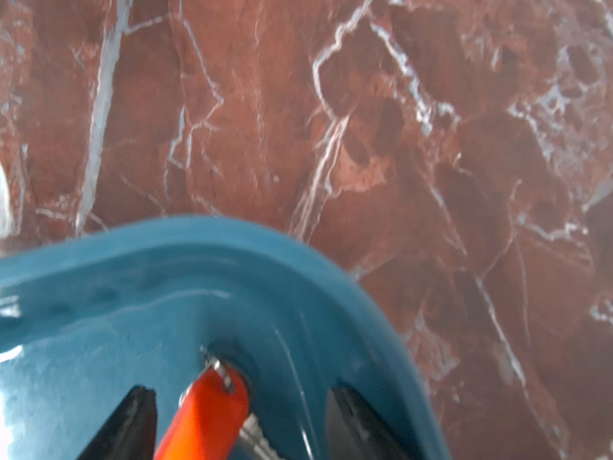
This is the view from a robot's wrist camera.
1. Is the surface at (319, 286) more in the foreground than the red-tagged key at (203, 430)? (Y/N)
Y
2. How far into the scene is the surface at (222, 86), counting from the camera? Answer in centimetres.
Somewhere near 14.3 centimetres.
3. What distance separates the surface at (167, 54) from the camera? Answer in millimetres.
Around 137 millimetres.
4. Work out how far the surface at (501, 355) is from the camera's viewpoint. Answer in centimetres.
Around 16.4 centimetres.
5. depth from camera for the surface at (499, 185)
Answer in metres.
Around 0.175 metres.
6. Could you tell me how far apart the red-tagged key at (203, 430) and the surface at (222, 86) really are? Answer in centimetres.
12.4 centimetres
